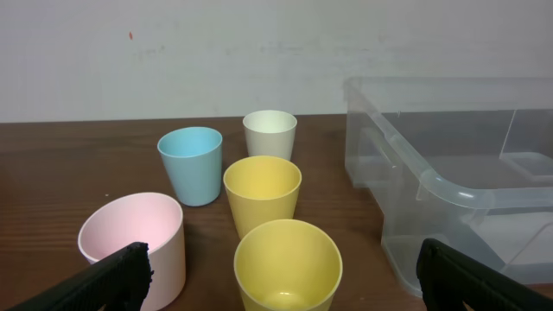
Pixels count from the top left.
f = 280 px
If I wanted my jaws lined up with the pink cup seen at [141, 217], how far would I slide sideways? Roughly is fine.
126mm to the left
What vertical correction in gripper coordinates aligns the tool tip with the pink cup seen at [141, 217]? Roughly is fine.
92mm down
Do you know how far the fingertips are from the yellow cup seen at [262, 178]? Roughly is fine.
223mm
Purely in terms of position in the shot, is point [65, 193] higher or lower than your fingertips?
higher
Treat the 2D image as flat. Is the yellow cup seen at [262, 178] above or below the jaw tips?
above
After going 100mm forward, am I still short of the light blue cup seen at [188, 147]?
yes
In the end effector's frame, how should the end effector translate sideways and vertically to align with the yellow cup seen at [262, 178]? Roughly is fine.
18mm to the left, 90mm down
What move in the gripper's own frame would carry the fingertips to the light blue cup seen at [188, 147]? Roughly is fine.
116mm to the left, 78mm down, 260mm forward
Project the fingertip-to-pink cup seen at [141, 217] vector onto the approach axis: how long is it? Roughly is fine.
136mm
